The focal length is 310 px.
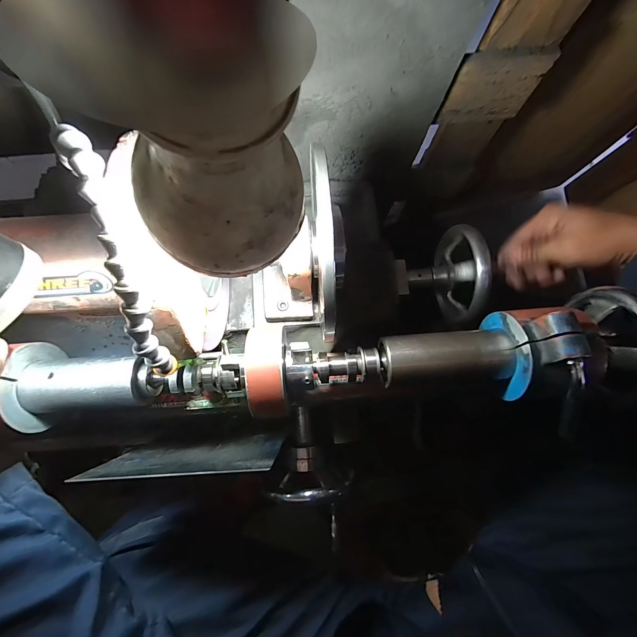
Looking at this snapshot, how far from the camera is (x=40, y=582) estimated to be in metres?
0.23

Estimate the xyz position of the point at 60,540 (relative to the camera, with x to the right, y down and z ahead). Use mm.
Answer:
(-222, 191, 255)

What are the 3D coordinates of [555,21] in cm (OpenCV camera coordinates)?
(28.9, -36.2, 39.1)

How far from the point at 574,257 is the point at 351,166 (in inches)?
14.60

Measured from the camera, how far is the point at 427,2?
1.057 ft

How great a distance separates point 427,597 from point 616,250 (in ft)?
1.48

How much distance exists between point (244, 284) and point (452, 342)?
0.855ft

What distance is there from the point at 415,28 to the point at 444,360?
362 mm

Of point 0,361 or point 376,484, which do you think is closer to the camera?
point 0,361

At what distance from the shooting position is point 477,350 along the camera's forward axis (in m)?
0.27

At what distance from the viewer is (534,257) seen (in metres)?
0.36

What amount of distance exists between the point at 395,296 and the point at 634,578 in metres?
0.39

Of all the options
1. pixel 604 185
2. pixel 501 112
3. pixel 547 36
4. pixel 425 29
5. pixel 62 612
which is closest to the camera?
pixel 62 612

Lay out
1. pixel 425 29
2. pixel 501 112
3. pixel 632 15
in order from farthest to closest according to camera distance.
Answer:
pixel 632 15
pixel 501 112
pixel 425 29

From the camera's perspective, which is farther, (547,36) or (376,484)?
(376,484)

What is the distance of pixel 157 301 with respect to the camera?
0.19m

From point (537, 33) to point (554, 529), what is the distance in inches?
24.42

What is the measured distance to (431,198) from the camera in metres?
0.72

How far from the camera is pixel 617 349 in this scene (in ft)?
0.85

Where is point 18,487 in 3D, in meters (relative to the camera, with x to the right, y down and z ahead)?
(-0.260, 0.147, 0.257)

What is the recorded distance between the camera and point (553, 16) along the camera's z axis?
38.5 cm

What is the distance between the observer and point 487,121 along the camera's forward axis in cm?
52.7

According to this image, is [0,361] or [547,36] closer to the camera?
[0,361]
